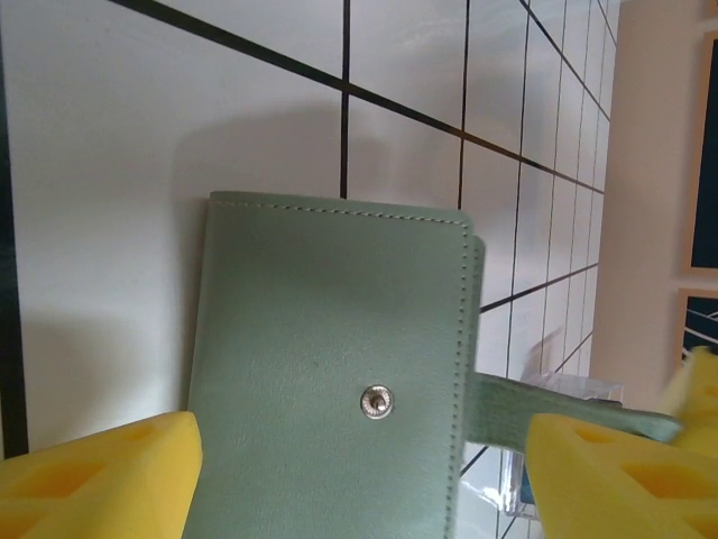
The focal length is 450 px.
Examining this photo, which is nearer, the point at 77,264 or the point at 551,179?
the point at 77,264

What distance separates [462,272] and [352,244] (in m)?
0.03

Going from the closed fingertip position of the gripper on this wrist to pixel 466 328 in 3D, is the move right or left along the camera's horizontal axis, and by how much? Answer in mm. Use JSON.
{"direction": "right", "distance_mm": 24}

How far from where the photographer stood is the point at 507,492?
355 millimetres

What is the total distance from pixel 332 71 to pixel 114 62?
0.241 ft

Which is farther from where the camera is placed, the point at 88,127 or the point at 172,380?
the point at 172,380

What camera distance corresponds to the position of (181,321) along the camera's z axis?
11.1 centimetres

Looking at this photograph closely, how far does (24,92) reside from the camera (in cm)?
8.1

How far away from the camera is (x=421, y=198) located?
204mm

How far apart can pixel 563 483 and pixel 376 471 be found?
0.04m

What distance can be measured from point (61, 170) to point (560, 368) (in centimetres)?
50.3

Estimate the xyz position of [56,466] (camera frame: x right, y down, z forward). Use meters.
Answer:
(-0.049, 0.032, 0.071)

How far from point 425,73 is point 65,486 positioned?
193 mm

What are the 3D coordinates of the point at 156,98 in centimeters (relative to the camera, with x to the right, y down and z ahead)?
(-4.6, -4.0, 10.1)

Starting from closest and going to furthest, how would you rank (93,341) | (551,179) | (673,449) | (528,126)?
(673,449), (93,341), (528,126), (551,179)

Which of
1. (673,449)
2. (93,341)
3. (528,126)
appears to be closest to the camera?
(673,449)

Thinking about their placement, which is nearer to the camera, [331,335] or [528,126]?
[331,335]

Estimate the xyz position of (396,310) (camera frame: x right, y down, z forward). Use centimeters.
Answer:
(0.9, 0.9, 10.5)

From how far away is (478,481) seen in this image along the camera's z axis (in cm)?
29.8

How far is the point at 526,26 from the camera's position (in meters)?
0.30

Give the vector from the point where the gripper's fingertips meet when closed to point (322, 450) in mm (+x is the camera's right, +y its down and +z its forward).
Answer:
(-10, 8, 12)

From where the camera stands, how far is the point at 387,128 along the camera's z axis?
17.7 cm

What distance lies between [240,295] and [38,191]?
0.04m

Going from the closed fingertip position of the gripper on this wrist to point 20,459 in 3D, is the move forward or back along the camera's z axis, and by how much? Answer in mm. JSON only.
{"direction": "back", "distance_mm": 22}

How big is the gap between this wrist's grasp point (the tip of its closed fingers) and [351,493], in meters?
0.02

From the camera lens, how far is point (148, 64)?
0.324ft

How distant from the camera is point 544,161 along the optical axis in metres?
0.37
